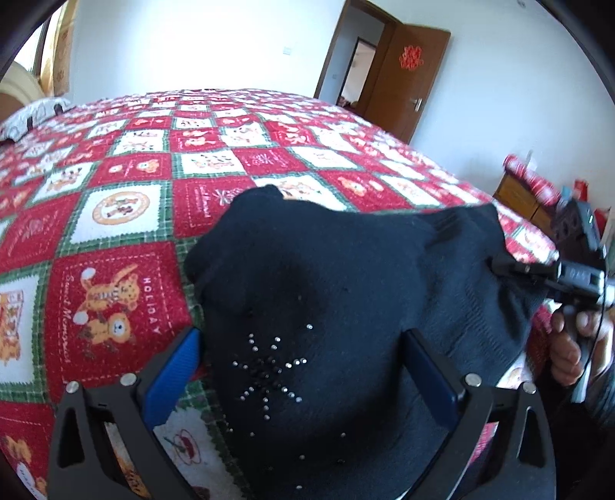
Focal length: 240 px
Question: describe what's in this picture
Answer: A dark piece of fabric with a cluster of shiny studs is held up over a bed with a red, white and green patchwork cover, with a second gripper on the right and an open brown door in the background.

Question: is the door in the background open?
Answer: Yes, it's open.

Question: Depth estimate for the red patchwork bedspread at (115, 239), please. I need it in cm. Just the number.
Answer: 12.4

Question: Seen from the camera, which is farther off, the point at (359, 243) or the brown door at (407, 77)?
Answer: brown door at (407, 77)

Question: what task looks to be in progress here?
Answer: Handling a dark cloth item on a bed with grippers, possibly to fold or spread it.

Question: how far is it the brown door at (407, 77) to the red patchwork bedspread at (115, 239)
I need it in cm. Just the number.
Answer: 298.3

